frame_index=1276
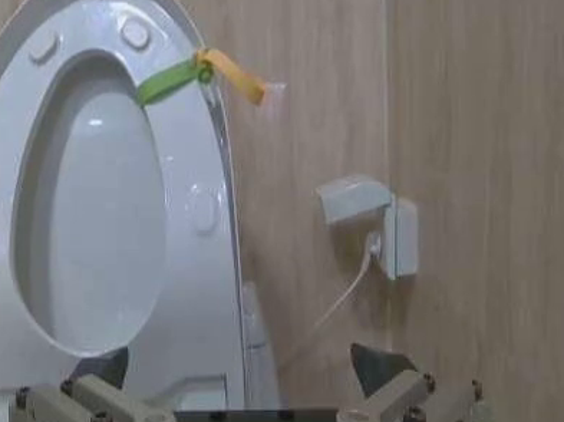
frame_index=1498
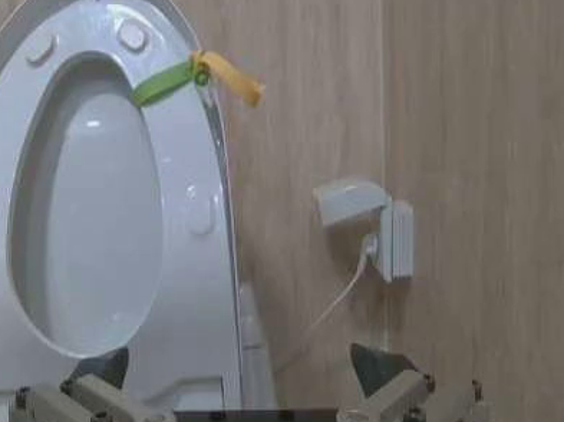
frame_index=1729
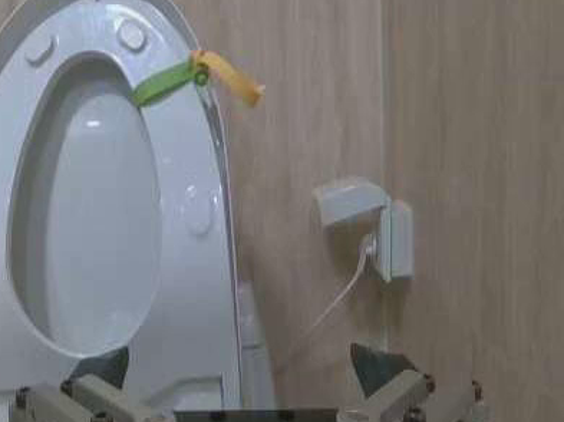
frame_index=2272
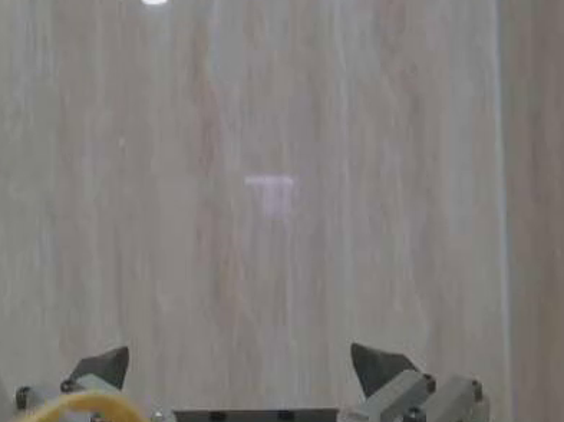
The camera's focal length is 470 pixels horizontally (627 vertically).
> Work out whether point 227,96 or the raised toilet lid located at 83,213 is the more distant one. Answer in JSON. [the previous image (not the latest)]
{"value": "point 227,96"}
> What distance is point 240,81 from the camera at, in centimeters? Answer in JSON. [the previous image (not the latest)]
{"value_cm": 58.1}
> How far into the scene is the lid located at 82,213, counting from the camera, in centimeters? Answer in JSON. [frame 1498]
{"value_cm": 61.8}
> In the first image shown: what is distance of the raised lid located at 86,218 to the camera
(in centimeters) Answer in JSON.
{"value_cm": 61.8}
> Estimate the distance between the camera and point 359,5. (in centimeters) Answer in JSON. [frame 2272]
{"value_cm": 49.3}
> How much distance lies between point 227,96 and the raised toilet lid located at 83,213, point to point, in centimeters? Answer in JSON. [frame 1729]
{"value_cm": 36.9}
